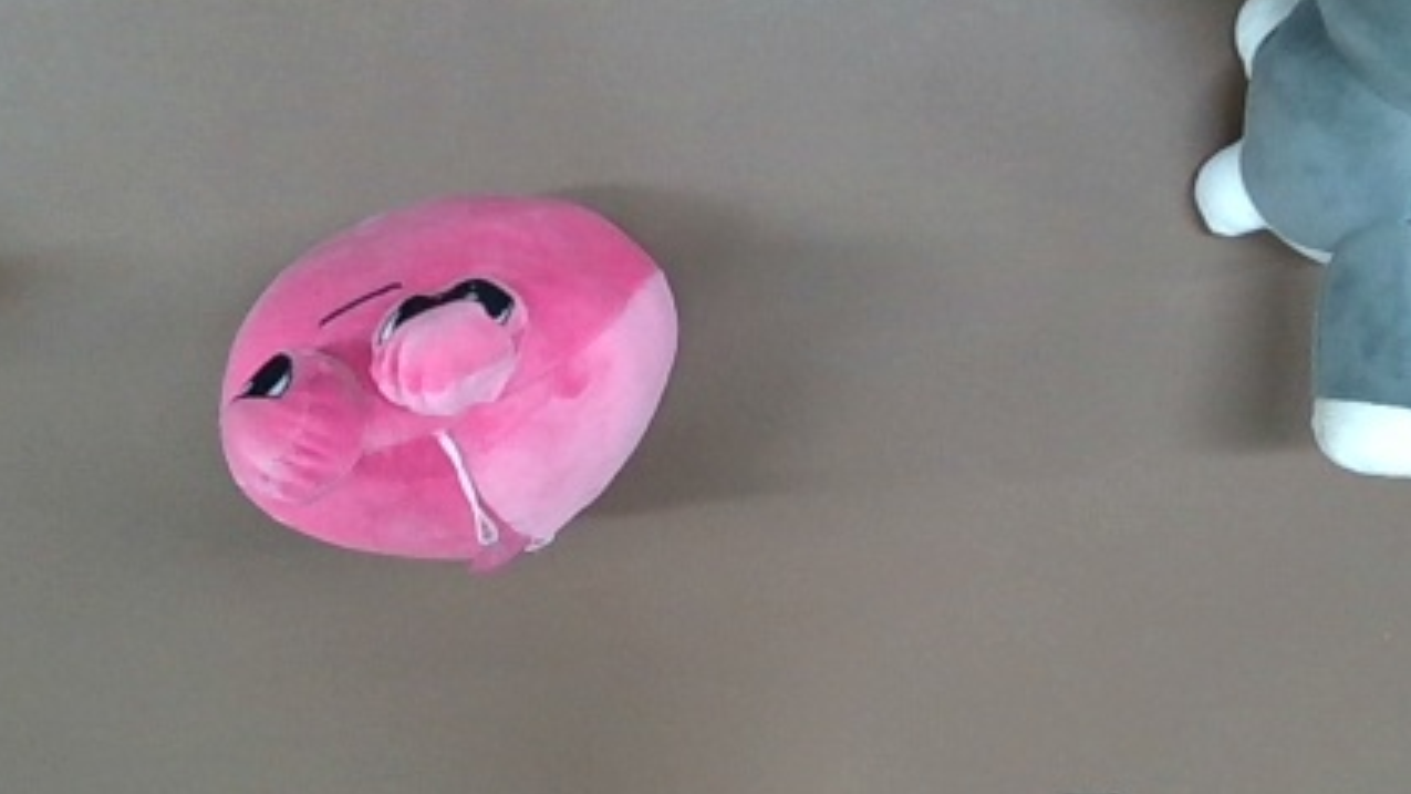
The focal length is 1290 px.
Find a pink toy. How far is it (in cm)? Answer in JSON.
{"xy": [446, 380], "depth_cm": 41.7}
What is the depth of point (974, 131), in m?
0.579
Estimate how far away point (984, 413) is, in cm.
61.1
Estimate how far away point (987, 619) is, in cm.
63.6
